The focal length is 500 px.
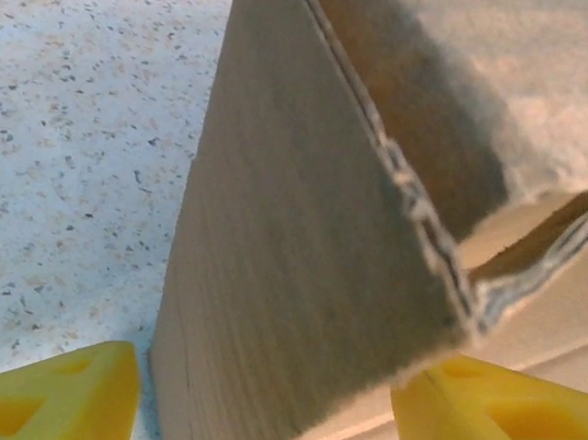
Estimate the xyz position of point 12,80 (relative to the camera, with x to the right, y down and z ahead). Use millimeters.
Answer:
(-120, -59, 197)

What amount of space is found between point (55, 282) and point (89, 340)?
25 mm

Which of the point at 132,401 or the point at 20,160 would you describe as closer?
the point at 132,401

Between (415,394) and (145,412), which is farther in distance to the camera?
(145,412)

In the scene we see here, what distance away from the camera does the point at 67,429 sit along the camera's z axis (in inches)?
2.49

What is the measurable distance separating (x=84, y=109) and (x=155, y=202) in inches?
2.04

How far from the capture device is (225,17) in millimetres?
255

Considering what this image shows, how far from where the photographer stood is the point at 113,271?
187mm

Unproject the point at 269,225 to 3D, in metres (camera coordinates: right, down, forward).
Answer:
(-0.004, 0.001, 0.074)

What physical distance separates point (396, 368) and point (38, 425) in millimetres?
45

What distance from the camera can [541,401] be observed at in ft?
0.240

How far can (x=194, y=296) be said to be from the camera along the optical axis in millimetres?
110

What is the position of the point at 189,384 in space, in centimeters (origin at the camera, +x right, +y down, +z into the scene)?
(-2.6, 4.2, 12.6)

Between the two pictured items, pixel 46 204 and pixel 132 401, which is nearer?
pixel 132 401

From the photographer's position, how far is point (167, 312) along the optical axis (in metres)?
0.138

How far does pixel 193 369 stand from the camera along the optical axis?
0.393 feet

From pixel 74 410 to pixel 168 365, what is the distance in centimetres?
8.4

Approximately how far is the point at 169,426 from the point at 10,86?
0.150 metres

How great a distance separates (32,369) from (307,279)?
47mm

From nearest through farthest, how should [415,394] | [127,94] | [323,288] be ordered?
[323,288]
[415,394]
[127,94]

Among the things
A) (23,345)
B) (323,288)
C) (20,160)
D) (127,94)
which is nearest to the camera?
(323,288)

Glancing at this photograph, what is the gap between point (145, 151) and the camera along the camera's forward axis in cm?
21.0

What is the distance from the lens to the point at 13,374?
2.91 inches
